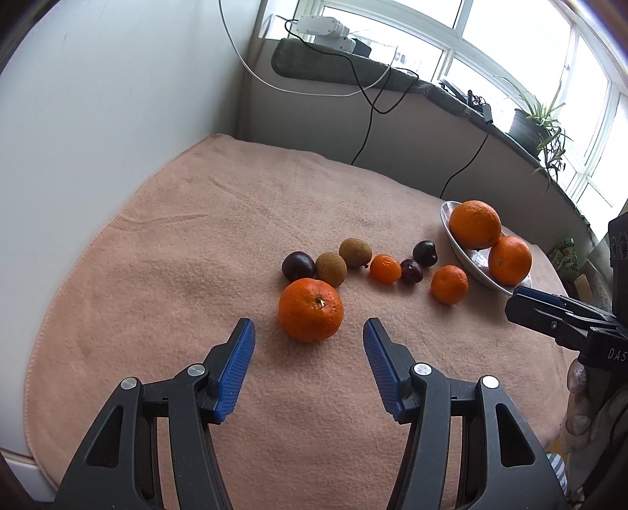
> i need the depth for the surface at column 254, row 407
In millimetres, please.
113 mm
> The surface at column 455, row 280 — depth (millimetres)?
189 mm
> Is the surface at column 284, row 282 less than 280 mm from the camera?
yes
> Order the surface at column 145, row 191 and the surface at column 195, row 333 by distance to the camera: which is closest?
the surface at column 195, row 333
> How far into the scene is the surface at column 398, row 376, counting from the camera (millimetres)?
72 mm
